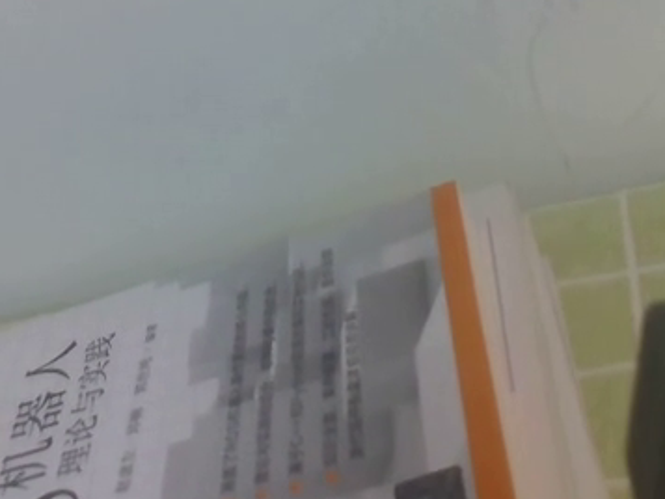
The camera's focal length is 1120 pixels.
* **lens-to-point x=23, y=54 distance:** 39.4cm
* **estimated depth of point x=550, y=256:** 38.0cm
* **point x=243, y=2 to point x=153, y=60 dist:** 4.1cm
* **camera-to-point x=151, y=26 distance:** 37.9cm
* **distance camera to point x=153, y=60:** 38.8cm
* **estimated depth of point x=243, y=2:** 36.8cm
